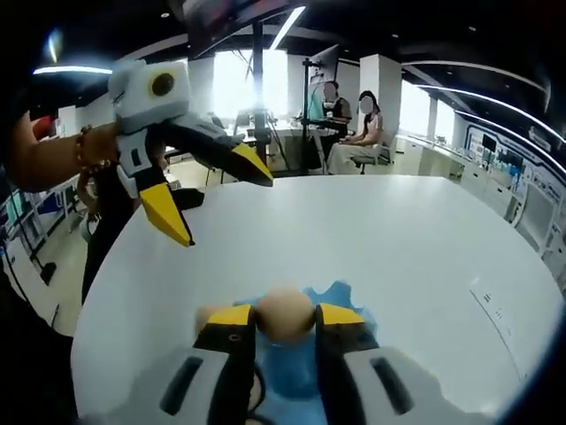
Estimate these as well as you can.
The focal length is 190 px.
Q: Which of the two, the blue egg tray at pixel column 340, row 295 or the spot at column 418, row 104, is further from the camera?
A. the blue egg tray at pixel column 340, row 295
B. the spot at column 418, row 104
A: B
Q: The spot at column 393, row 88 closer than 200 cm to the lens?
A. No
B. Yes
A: A
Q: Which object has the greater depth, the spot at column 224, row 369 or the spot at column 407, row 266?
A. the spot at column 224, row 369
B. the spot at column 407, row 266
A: B
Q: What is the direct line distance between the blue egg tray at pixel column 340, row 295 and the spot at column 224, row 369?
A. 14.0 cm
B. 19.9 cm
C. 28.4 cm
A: A
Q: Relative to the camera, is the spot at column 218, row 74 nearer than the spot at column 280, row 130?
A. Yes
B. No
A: B
